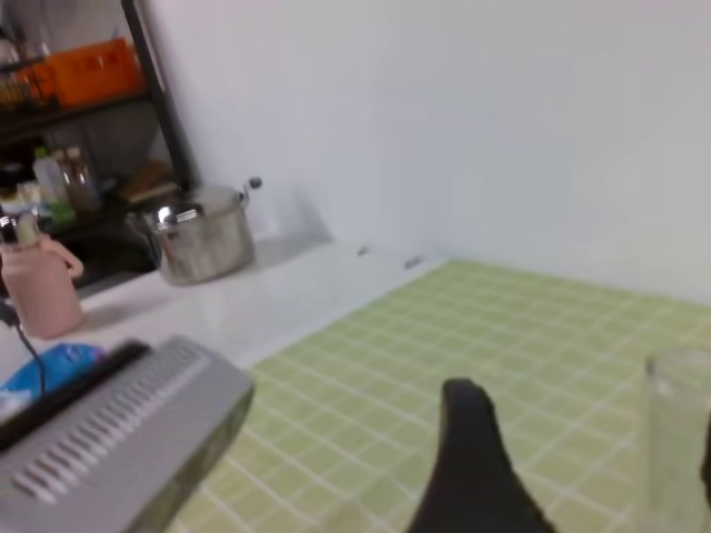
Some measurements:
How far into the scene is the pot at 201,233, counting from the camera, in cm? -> roughly 126.4 centimetres
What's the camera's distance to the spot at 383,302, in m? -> roughly 0.973 metres
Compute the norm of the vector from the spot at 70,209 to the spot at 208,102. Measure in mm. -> roughly 433 millimetres
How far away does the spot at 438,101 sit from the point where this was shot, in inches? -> roughly 38.8 inches
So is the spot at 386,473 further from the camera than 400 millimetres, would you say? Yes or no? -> yes
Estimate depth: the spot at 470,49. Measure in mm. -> roughly 900 millimetres
